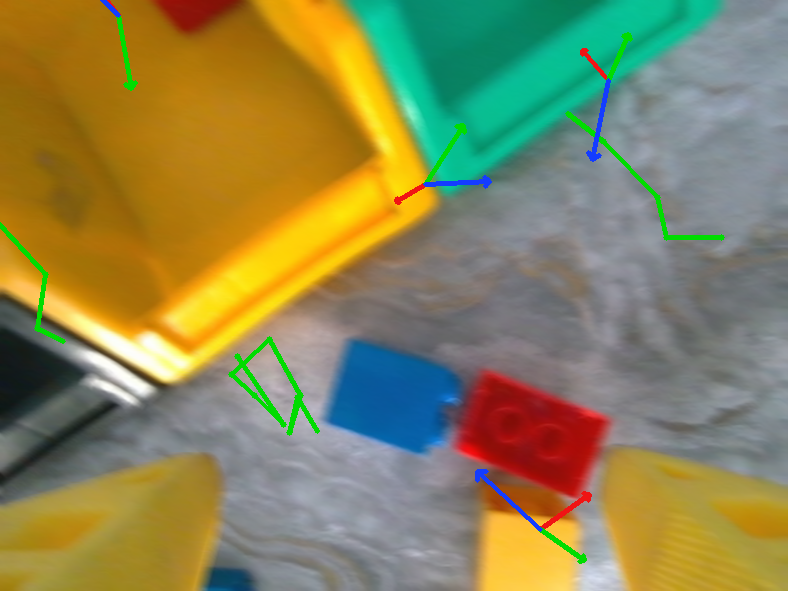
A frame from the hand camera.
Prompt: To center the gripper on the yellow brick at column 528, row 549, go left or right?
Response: Right

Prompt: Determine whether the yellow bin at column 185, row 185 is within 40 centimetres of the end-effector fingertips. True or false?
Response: True

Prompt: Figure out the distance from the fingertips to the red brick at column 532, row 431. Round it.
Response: Roughly 10 centimetres

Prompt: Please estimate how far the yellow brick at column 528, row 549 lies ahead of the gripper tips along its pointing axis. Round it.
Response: Roughly 4 centimetres

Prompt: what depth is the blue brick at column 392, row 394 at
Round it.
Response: Roughly 17 centimetres

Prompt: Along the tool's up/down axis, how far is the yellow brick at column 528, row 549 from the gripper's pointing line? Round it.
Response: Down 8 centimetres

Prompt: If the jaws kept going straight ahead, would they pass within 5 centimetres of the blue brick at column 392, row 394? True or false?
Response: True

